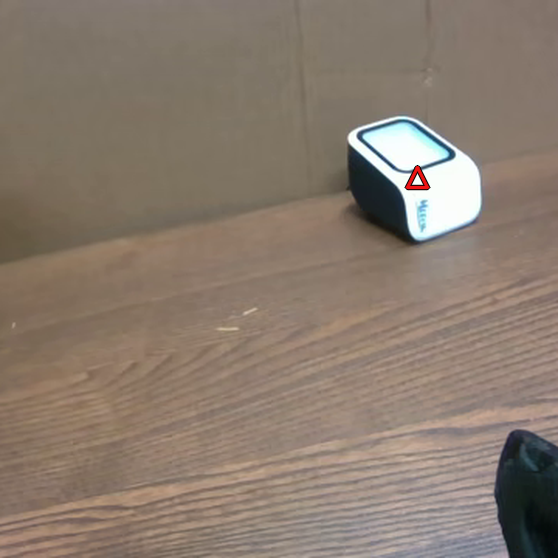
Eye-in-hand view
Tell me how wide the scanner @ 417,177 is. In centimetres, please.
11.8 centimetres
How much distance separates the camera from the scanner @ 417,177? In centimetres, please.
47.1 centimetres
